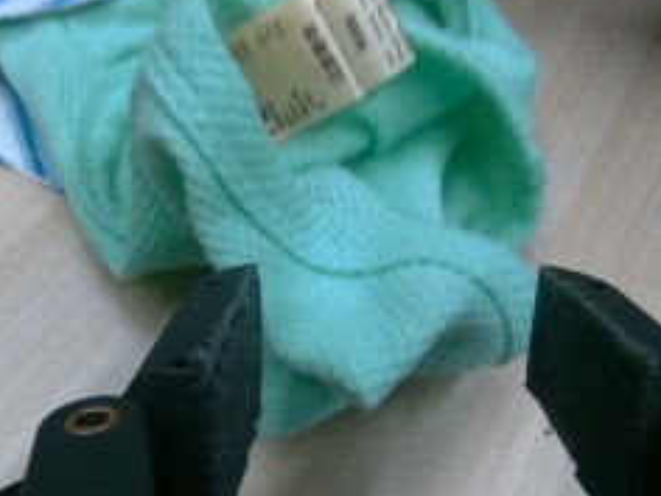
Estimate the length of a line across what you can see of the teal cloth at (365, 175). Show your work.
Real size ≈ 11.7 cm
Opposite edges: (90, 239), (529, 138)
Apparent size = sqrt((529 - 90)^2 + (239 - 138)^2) = 450 px
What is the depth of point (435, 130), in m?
0.166
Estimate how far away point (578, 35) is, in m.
0.243
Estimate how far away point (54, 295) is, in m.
0.149
